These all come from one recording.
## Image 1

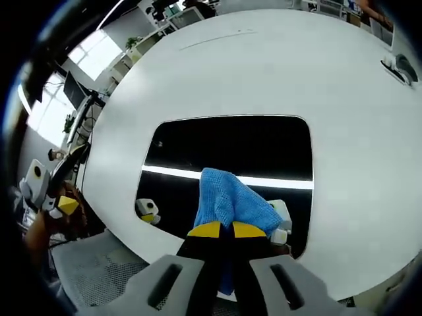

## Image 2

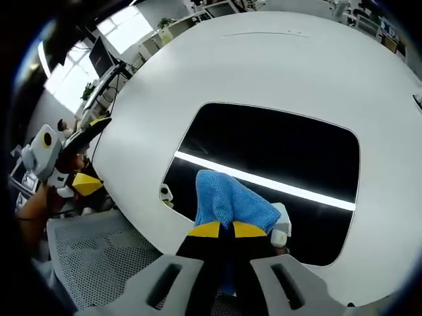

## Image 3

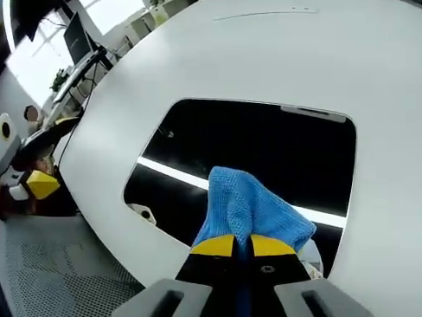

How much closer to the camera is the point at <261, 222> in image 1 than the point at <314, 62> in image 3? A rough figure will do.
0.09 metres
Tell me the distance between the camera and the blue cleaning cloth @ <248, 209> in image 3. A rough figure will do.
0.11 metres
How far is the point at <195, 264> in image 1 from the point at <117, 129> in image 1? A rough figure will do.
0.39 metres
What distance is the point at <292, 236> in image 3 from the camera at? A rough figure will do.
0.10 metres
